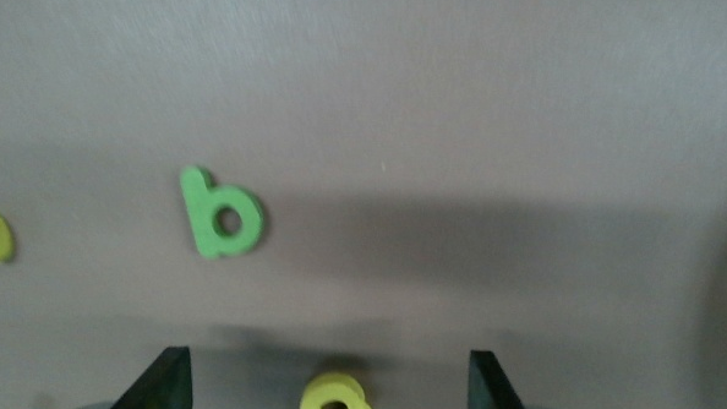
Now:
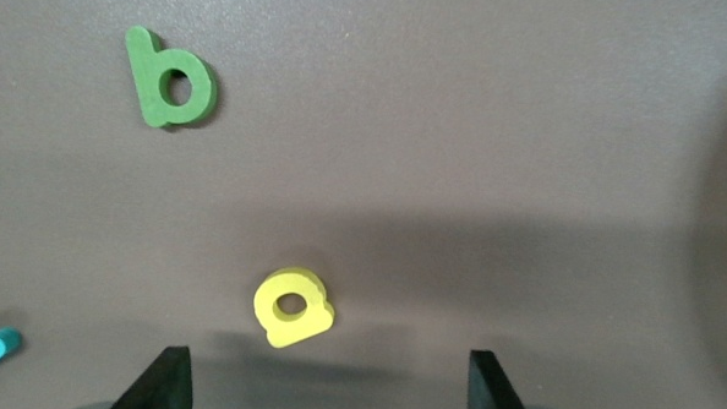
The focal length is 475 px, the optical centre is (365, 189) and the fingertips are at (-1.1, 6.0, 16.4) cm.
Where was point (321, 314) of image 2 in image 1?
out of view
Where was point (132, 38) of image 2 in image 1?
[187, 178]
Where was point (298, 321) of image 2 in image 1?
out of view
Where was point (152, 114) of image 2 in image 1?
[205, 245]
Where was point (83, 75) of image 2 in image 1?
[141, 207]
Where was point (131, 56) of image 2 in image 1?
[185, 194]
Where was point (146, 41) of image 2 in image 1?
[199, 181]
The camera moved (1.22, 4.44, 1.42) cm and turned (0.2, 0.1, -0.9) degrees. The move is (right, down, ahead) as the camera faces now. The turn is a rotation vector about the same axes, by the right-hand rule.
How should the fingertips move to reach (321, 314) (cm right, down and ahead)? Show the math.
In image 1: out of view, so can't triangulate
Estimated depth ≈ 16.5 cm
Right of the camera = (x - centre x) × depth / focal length = (321 - 365) × 16.5 / 475 = -1.5 cm
Down from the camera = (y - centre y) × depth / focal length = (314 - 189) × 16.5 / 475 = 4.3 cm
From the fingertips = (right, down, depth) - fingertips = (-1.5, 4.3, 16.5) - (-1.1, 6.0, 16.4) = (-0.4, -1.7, 0.1) cm
Between the fingers? maybe
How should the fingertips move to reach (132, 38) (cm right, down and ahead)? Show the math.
In image 1: (187, 178)
Lens distortion: small
Without the rotation = (187, 178) rotated by (-0.2, -0.1, 0.9) degrees = (186, 177)
Disparity in y = 177 - 38 = 139 px
Pixels from centre = 177 - 189 = -12 px
Depth = (focal length × move down - pixels from centre × move ahead) / disparity = (475 × 4.44 - (-12) × 1.42) / 139 = (2109 - (-17.04)) / 139 = 2126.04 / 139 = 15.3 cm
Right of the camera = (x - centre x) × depth / focal length = (132 - 365) × 15.3 / 475 = -7.5 cm
Down from the camera = (y - centre y) × depth / focal length = (38 - 189) × 15.3 / 475 = -4.9 cm
From the fingertips = (right, down, depth) - fingertips = (-7.5, -4.9, 15.3) - (-1.1, 6.0, 16.4) = (-6.4, -10.9, -1.1) cm
Between the fingers? no
